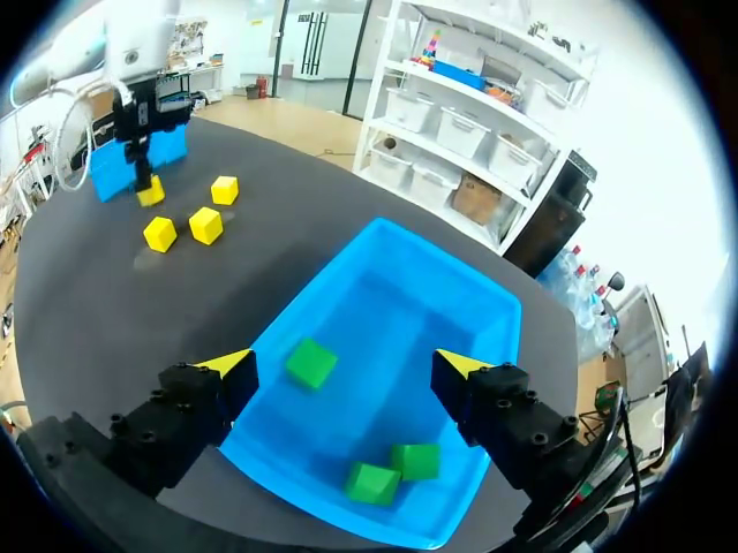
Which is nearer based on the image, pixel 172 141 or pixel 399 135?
pixel 172 141

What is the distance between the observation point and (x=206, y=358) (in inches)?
7.02

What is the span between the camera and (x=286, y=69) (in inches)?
101.44

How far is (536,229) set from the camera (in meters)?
1.160

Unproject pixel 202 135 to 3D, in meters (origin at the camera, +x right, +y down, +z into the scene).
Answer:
(-0.382, -0.337, 0.454)

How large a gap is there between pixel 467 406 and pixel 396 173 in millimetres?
1538

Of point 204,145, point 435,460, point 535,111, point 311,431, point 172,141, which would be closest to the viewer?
point 435,460

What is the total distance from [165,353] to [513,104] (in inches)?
62.66

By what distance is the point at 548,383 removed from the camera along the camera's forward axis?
0.218 meters

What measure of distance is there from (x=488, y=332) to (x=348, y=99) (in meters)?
3.335

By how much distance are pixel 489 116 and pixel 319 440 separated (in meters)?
1.832

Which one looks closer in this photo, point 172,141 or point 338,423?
point 338,423

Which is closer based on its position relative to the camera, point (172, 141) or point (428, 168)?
point (172, 141)

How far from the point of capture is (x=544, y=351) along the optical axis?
0.817ft

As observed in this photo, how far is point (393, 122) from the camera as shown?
126.8 cm

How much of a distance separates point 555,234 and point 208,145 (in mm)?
1675

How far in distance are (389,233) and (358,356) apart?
0.117 m

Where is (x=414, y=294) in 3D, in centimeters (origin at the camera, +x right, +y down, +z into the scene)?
(6.3, 2.6, 25.4)

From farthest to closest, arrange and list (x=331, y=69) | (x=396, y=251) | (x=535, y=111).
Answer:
(x=331, y=69) → (x=535, y=111) → (x=396, y=251)

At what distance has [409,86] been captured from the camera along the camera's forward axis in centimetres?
132.2

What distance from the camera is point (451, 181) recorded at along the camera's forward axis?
126.8 cm

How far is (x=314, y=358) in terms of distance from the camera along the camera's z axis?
178 millimetres

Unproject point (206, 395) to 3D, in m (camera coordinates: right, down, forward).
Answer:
(-0.048, 0.041, 0.061)
